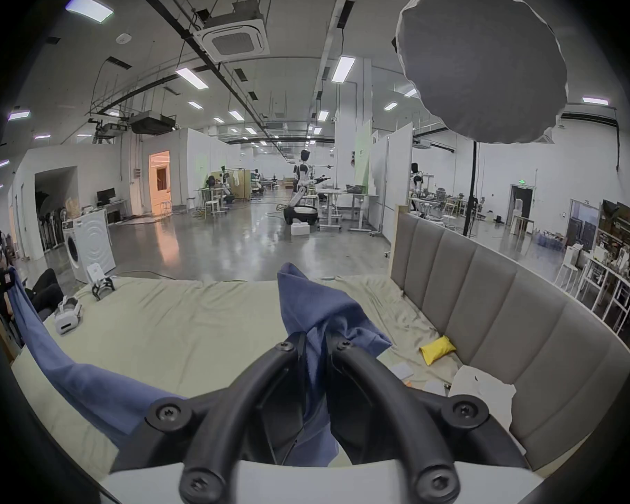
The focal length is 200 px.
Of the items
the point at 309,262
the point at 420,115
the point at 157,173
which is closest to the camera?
the point at 309,262

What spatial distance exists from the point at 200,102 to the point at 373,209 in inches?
272.45

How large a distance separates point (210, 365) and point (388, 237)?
119.63 inches

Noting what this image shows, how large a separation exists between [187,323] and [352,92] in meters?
6.555

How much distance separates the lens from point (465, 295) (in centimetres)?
47.4

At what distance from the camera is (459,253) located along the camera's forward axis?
1.663 feet

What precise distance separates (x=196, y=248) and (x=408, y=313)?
314.1cm

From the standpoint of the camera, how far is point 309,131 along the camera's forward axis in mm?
6328

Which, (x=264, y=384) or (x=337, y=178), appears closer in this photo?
(x=264, y=384)

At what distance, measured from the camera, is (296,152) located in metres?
6.424

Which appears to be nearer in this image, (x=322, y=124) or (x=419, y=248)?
(x=419, y=248)

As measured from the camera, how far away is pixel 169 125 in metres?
4.618

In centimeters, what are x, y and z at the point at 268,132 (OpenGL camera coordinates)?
(-177.5, 443.0, -634.5)

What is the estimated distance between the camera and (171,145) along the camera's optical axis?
500.8 cm

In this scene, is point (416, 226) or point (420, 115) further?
point (420, 115)

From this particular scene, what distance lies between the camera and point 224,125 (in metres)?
6.011

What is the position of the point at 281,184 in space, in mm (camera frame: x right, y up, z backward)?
(-1181, 2370, -6588)

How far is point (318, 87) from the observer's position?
4.934 m

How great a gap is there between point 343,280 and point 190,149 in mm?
7133

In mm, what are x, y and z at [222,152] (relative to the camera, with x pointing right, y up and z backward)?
(-3520, 3715, -6274)

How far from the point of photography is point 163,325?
0.593m

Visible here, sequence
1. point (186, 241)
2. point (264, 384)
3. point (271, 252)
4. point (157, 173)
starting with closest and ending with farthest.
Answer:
point (264, 384) < point (271, 252) < point (186, 241) < point (157, 173)

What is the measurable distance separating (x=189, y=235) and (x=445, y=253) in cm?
416.0
